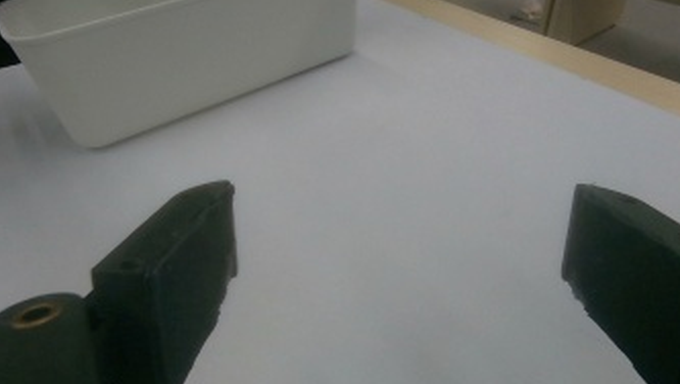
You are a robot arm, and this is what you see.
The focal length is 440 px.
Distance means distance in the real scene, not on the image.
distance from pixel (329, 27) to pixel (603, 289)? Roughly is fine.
Around 14 in.
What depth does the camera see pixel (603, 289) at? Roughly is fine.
Around 3 in.
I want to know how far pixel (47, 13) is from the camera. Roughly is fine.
Around 14 in.
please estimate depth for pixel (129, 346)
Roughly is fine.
Around 3 in.
